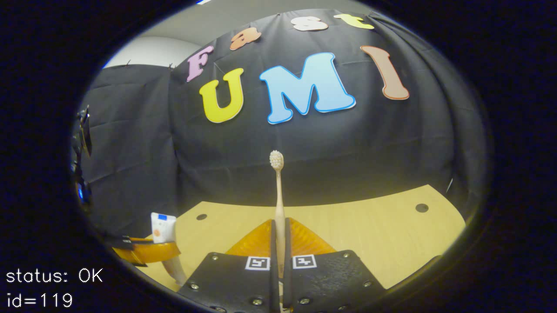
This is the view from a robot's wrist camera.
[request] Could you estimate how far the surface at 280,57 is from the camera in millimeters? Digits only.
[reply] 478
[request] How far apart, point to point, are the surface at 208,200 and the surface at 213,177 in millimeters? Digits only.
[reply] 210
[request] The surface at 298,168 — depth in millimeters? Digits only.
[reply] 560
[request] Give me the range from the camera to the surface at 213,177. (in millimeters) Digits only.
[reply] 762
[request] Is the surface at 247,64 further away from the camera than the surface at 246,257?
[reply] yes
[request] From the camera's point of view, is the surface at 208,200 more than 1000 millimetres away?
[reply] no
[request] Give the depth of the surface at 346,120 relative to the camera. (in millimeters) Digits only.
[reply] 442
